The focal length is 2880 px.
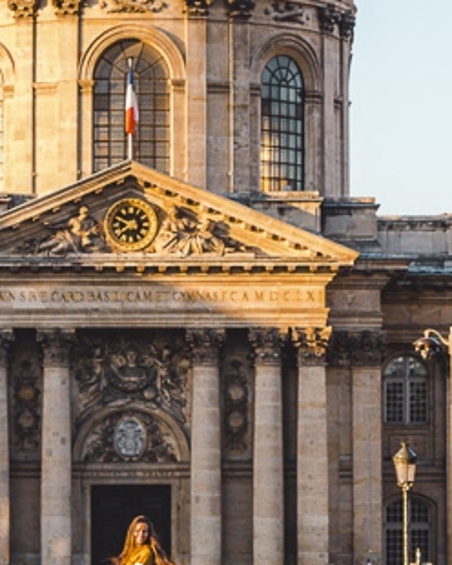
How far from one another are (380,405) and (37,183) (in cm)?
1187

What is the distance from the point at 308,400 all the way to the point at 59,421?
20.3ft

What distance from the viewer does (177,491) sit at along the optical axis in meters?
72.6

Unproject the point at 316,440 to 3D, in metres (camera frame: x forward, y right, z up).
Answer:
(71.28, 2.22, -3.88)

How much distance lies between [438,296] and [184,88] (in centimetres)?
912

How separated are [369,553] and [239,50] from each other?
15.0m

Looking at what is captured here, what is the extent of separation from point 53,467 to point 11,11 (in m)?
14.9

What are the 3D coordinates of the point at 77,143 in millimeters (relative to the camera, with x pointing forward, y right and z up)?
(78513, -4054, 3805)

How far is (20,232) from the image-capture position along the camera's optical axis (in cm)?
7081

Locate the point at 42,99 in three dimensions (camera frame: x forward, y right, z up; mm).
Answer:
(79003, -5034, 5034)

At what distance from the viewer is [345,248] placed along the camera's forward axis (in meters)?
70.6

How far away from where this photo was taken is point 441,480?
252 ft

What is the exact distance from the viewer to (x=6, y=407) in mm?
71186

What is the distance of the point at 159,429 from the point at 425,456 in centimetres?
818

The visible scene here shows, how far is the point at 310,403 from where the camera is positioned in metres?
71.5

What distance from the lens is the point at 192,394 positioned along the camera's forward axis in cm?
7152

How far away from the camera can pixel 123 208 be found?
71.0m

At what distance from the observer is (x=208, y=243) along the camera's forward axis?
70.9m
